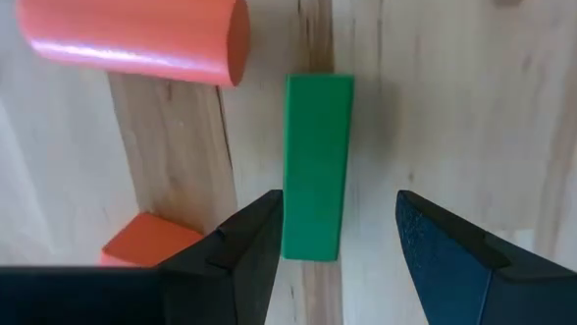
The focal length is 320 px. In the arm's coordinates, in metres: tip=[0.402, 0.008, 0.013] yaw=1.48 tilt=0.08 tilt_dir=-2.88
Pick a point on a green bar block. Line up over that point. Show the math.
Green bar block: at (319, 97)
Going straight down, the gripper lands at: (344, 200)
Offset right in the image ≈ -0.008 m
Offset up in the image ≈ 0.036 m
Image right, in the arm's axes = (cos(yaw), sin(yaw)) = (cos(1.48), sin(1.48)) = (0.091, 0.996)
Image up, in the arm's axes = (-sin(yaw), cos(yaw)) = (-0.996, 0.091)
Move = offset right * image right + offset up * image up = -0.008 * (0.091, 0.996) + 0.036 * (-0.996, 0.091) = (-0.037, -0.005) m
Target = tip + move = (0.402, 0.008) + (-0.037, -0.005) = (0.365, 0.003) m
Distance to move = sqrt((-0.037)^2 + (-0.005)^2) = 0.037 m
Lined up already (within 0.02 m)? 0.037 >= 0.02, so no
